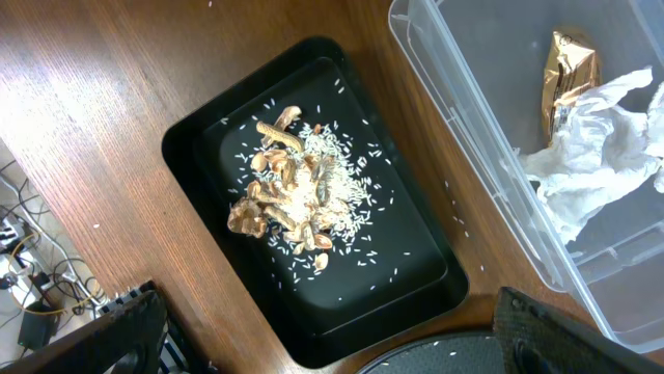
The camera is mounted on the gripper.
- The gold wrapper is how far from the camera?
[a] 239.9 centimetres
[b] 27.1 centimetres
[c] 115.9 centimetres
[d] 56.0 centimetres
- [b]
- Please state the horizontal and vertical adjustment that aligns the gripper's axis with the shallow black tray at x=333, y=315.
[a] 0.1 centimetres to the right and 21.2 centimetres up
[b] 0.1 centimetres to the right and 21.2 centimetres down
- [b]
- Seen from my wrist camera, is the gold wrapper above or below my line, and how far?
[a] 3.4 centimetres down
[b] 3.4 centimetres up
- [b]
- Horizontal alignment with the gold wrapper requires moving which way, left or right?
[a] left
[b] right
- [b]
- Along the gripper's pointing direction, would the shallow black tray at x=333, y=315 lie beyond a 14 centimetres advance?
[a] No
[b] Yes
- [b]
